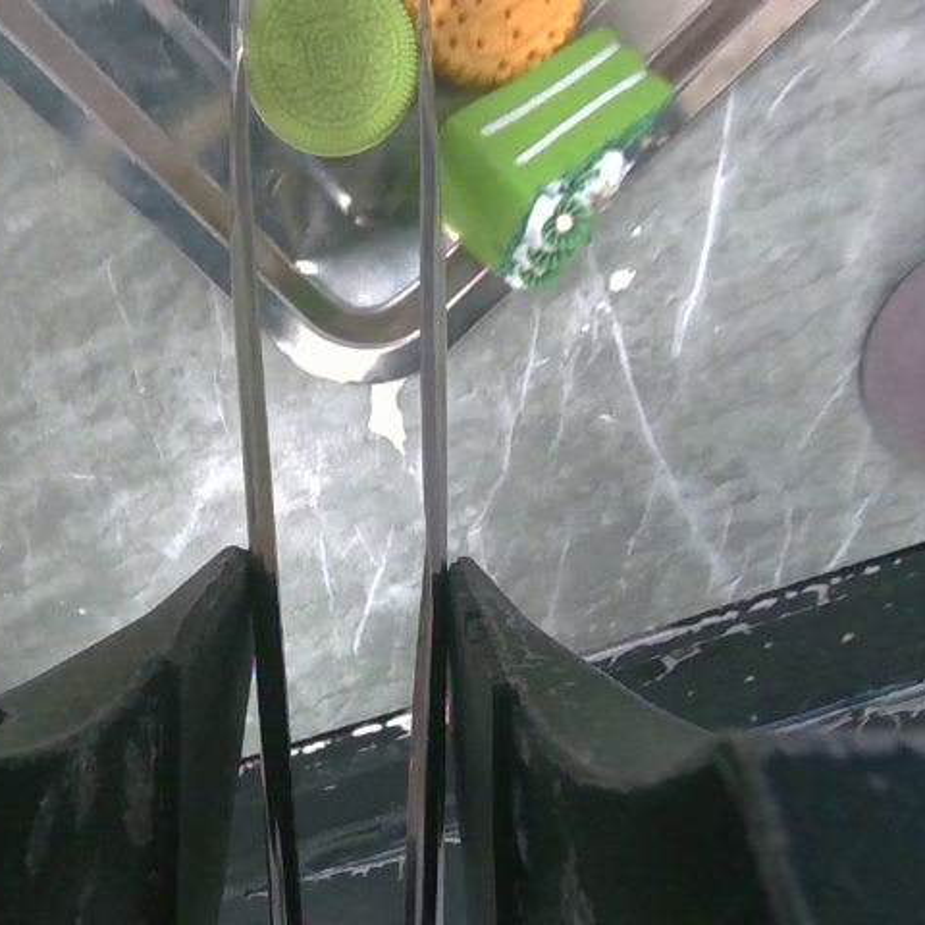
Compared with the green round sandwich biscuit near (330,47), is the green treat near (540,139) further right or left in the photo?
Right.
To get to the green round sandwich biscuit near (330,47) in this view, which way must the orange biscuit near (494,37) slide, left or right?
Left.
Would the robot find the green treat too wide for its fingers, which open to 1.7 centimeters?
Yes.
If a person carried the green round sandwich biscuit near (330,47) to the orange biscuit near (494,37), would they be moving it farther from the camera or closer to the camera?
Farther.
